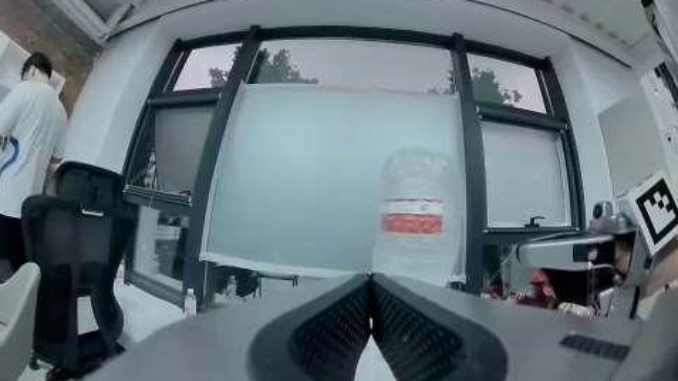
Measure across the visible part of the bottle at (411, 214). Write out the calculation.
Real span ≈ 24.3 cm
Endpoints: (382, 211), (461, 220)
Span in the image = √((461 - 382)² + (220 - 211)²) = 80 px
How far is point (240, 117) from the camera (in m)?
1.362
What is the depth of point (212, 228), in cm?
118.0
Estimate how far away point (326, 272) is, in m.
1.133
